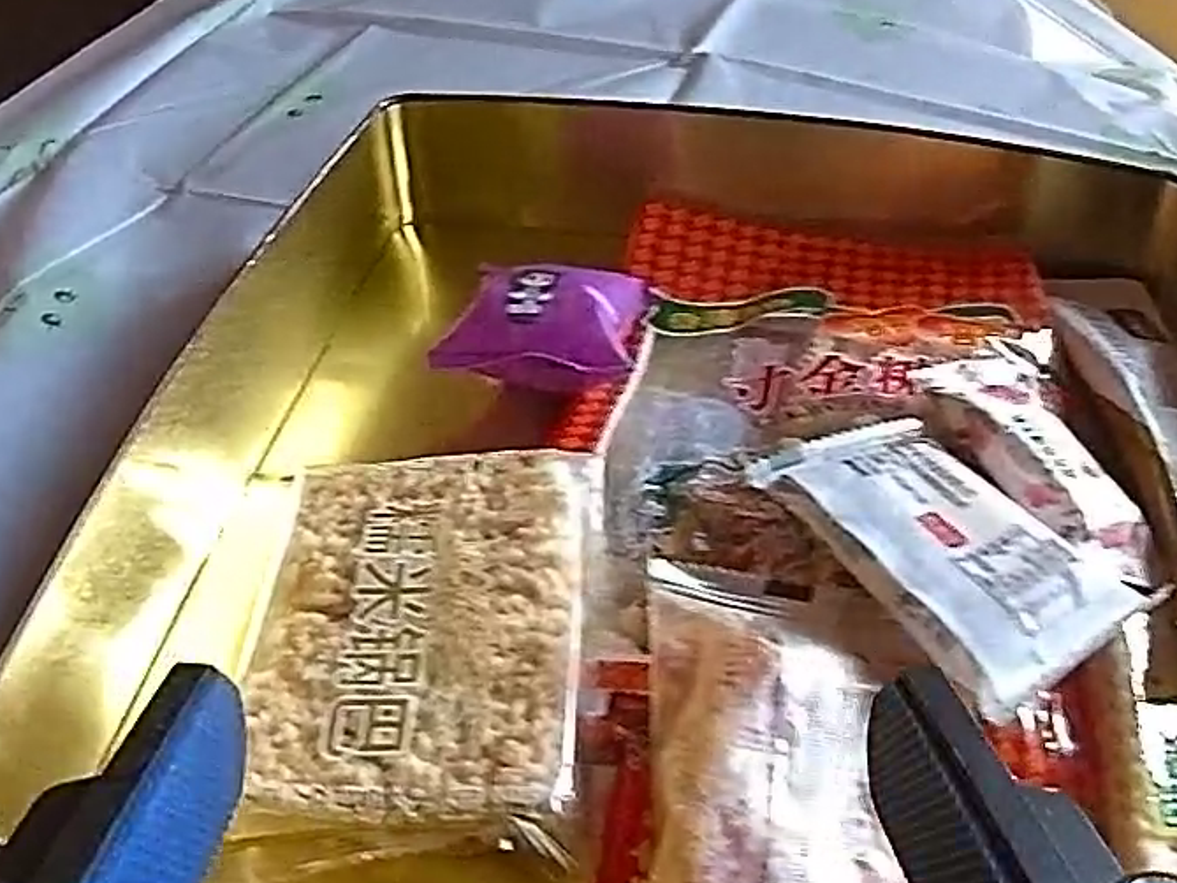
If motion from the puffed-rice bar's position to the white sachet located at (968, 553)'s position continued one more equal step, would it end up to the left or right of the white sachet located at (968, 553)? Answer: right
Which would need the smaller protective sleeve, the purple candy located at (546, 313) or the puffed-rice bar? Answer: the purple candy
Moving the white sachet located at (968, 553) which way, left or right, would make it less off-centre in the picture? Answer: left
